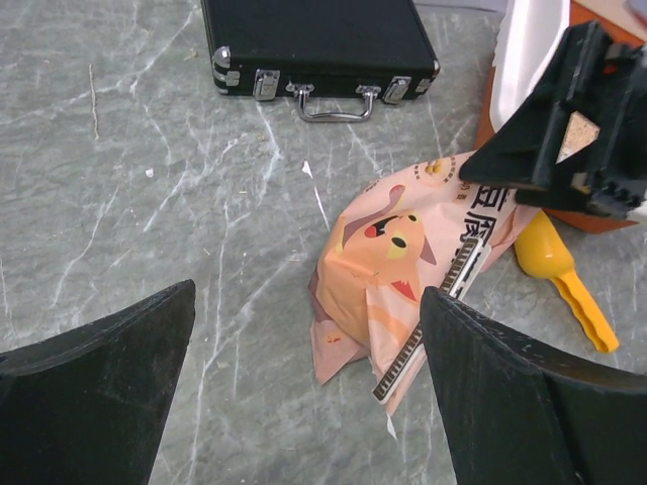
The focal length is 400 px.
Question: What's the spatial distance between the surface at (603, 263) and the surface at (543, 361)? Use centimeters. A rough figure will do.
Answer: 60 cm.

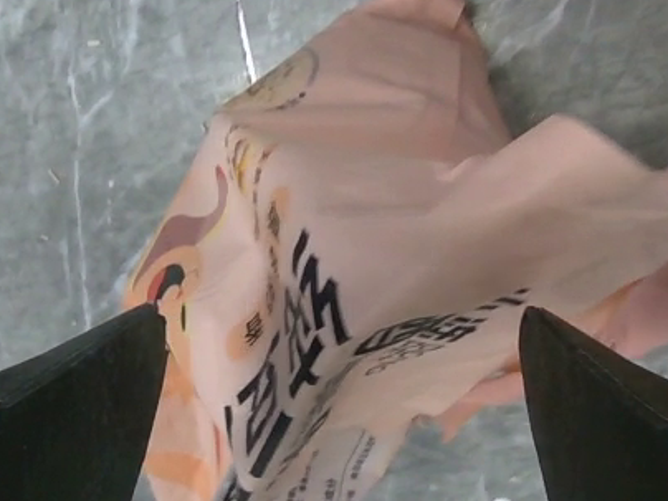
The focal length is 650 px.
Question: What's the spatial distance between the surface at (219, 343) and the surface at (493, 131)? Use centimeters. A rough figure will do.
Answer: 12 cm.

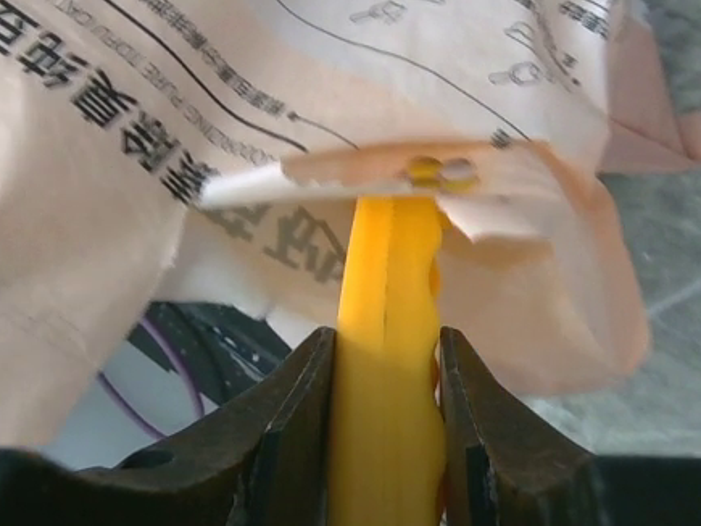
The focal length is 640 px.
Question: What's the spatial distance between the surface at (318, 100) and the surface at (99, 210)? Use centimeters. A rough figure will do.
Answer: 6 cm.

